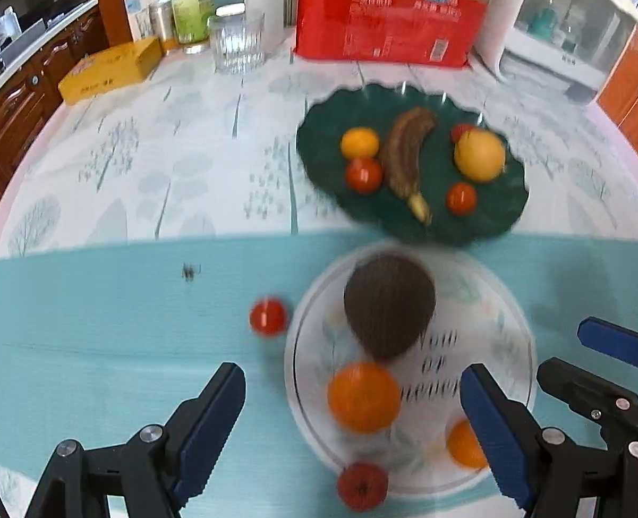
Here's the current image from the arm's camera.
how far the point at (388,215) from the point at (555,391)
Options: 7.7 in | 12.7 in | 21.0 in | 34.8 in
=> 7.7 in
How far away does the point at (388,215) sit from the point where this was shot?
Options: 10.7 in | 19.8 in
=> 10.7 in
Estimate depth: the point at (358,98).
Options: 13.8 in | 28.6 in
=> 13.8 in
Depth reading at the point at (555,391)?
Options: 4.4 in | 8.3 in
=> 4.4 in
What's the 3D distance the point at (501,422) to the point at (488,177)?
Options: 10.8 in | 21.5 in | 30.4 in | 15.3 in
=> 10.8 in
